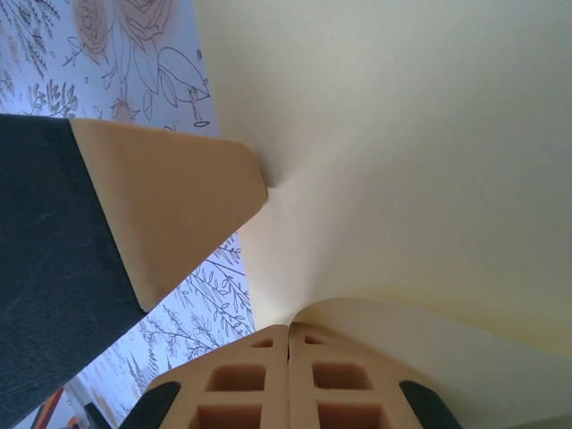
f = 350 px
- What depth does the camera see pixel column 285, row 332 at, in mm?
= 84
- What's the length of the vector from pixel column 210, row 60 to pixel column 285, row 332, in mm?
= 72
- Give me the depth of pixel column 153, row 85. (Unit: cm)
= 11.5
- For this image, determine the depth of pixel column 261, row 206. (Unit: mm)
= 91
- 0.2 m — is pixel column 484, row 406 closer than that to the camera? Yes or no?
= Yes
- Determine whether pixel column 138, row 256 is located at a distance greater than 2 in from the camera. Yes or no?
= Yes
